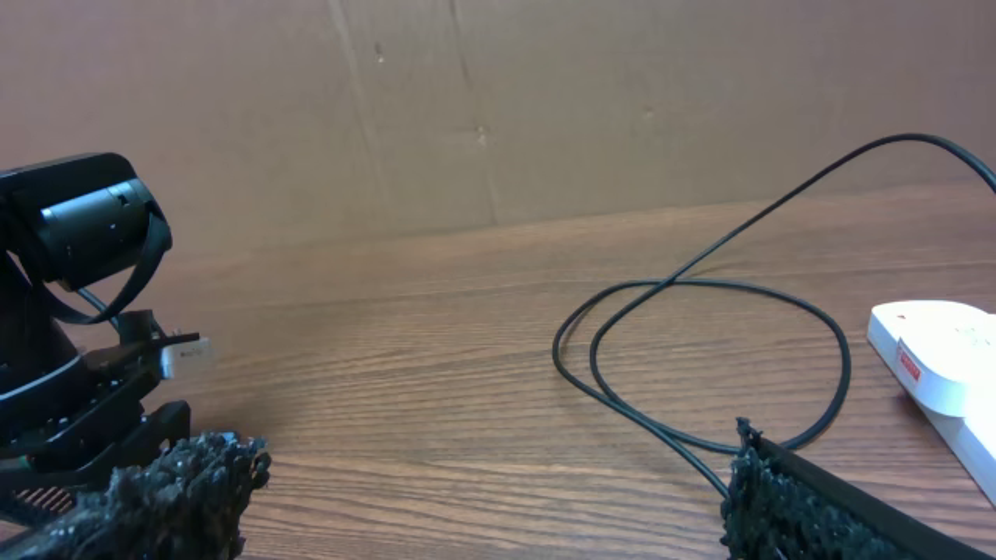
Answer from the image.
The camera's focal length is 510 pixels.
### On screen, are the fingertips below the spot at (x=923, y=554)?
No

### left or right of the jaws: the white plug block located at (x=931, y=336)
Right

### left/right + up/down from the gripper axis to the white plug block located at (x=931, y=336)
0.245 meters right / 0.076 meters down

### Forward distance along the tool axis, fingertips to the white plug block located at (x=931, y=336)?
0.172 meters

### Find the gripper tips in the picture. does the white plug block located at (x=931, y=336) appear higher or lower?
Higher

